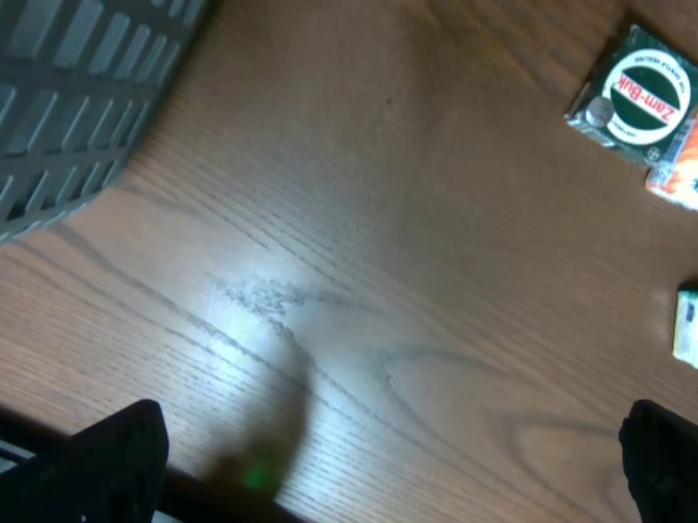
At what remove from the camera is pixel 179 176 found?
1.059 feet

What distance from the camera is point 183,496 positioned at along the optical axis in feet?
1.237

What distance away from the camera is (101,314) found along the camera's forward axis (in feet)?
1.141

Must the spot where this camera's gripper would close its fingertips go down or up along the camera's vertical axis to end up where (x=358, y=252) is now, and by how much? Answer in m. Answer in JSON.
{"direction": "up", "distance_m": 0.040}

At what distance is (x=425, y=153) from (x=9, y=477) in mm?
279

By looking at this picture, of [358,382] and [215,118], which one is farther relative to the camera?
[358,382]

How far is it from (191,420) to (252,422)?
0.150 ft

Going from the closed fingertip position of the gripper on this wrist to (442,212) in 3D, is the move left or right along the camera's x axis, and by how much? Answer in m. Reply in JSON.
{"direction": "right", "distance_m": 0.057}

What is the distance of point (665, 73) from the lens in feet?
0.880

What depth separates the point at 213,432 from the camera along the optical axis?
1.196ft

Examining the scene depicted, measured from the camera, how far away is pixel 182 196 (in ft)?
1.068

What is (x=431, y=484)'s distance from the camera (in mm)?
366

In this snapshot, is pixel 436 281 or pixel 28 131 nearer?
pixel 28 131

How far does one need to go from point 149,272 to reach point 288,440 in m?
0.160

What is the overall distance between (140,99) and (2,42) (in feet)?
0.408

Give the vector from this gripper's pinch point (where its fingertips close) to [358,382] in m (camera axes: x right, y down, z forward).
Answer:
(0.000, 0.056, 0.255)

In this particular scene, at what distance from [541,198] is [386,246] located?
11.1cm

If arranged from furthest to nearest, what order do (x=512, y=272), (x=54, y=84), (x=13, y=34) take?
(x=512, y=272) → (x=54, y=84) → (x=13, y=34)

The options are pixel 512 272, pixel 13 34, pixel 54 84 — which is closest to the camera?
pixel 13 34

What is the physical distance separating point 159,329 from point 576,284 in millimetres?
300

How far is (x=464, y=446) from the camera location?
1.172 ft

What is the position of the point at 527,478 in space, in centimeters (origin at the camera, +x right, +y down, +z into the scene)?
(14.1, 17.3, 36.1)

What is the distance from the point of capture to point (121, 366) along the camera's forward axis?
1.168 ft

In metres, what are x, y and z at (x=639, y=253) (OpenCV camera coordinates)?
(0.206, -0.006, 0.317)

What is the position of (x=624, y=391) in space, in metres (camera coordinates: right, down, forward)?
(0.210, 0.099, 0.341)

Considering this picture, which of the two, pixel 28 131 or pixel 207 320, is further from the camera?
pixel 207 320

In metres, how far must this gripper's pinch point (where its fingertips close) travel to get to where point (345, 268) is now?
0.238
